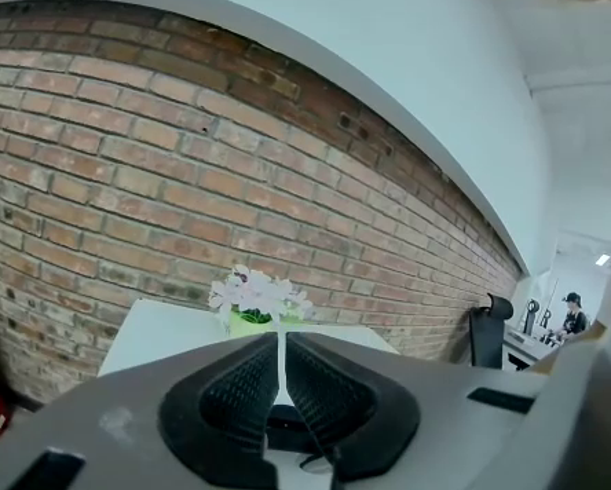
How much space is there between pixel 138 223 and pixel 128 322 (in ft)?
0.732

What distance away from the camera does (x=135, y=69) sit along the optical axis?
28.6 centimetres

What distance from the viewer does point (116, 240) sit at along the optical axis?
1.216 feet

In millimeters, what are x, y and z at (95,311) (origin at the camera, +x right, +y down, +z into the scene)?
(-537, 188, 375)

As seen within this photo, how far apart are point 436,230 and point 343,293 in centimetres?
53.1

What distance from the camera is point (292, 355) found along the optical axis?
0.342 feet

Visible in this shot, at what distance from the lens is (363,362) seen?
0.251 feet

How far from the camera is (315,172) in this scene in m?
0.549

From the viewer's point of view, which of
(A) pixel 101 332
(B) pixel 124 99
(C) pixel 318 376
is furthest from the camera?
(A) pixel 101 332

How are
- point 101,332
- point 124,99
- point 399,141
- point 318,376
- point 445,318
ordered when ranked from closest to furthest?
1. point 318,376
2. point 124,99
3. point 101,332
4. point 399,141
5. point 445,318

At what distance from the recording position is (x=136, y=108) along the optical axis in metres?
0.318

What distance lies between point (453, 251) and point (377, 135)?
29.32 inches

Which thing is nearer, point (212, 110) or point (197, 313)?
point (212, 110)

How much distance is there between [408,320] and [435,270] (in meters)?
0.266

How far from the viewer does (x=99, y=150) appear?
305 mm

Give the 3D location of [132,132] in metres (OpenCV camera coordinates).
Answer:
(-0.378, -0.248, 0.330)

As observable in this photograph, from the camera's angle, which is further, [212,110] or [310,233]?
[310,233]

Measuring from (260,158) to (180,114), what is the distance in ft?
0.713

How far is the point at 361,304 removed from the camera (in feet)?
2.479

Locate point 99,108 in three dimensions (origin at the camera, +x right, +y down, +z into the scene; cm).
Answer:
(-45.4, -30.7, 27.6)

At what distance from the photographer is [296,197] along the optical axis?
0.543 metres

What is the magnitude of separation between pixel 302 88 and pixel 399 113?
0.274 metres

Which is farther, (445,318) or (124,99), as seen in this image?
(445,318)
